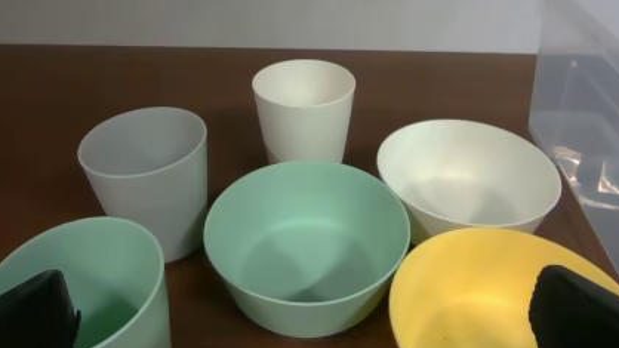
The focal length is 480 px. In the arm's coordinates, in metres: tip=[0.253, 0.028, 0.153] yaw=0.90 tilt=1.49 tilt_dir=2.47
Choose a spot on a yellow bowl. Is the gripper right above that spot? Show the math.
Yellow bowl: at (484, 302)
Spot straight below the gripper: below the picture
Gap right in the picture ≈ 0.101 m
Gap up in the picture ≈ 0.124 m
Picture right, in the arm's axes = (cos(yaw), sin(yaw)) = (cos(0.90), sin(0.90)) = (0.622, 0.783)
Picture up, in the arm's axes = (-sin(yaw), cos(yaw)) = (-0.783, 0.622)
Move = gap right × picture right + gap up × picture up = 0.101 × (0.622, 0.783) + 0.124 × (-0.783, 0.622) = (-0.034, 0.156) m
Goal = tip + move = (0.253, 0.028) + (-0.034, 0.156) = (0.219, 0.184) m
Distance to move = √((-0.034)² + 0.156²) = 0.160 m
Lined up (within 0.02 m)? 0.160 ≥ 0.02, so no
